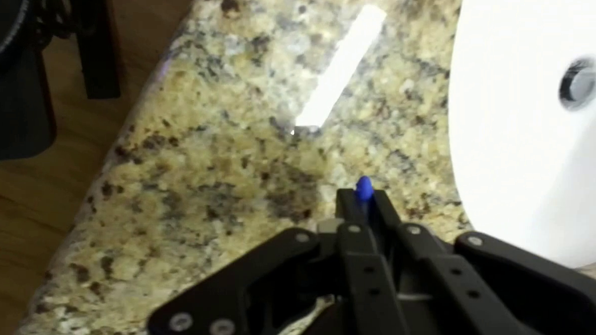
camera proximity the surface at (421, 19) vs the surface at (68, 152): the surface at (421, 19)
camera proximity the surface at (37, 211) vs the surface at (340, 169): the surface at (340, 169)
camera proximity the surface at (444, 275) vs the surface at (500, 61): the surface at (444, 275)
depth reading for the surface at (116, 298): 195 mm
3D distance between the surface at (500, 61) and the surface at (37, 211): 1159 mm
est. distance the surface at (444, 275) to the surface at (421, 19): 148 mm
